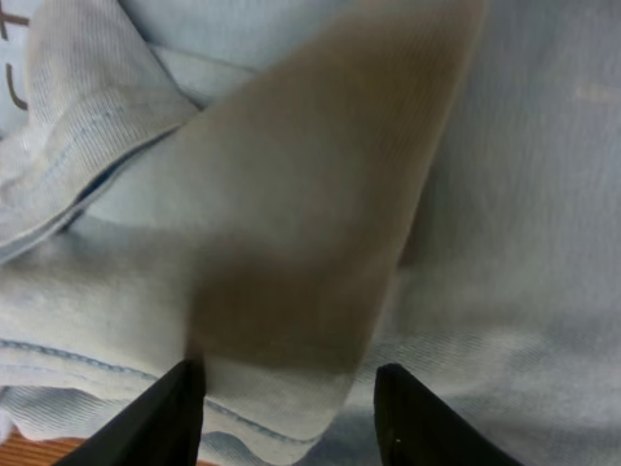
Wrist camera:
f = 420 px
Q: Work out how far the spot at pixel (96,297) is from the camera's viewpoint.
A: 3.8in
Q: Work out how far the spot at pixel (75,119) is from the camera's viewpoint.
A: 3.6in
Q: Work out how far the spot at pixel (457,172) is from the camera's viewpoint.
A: 4.1in
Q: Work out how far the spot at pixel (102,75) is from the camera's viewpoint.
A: 3.7in
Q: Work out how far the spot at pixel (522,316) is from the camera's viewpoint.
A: 4.4in
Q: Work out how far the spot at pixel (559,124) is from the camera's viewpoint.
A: 4.0in
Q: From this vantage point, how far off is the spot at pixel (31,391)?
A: 4.7in
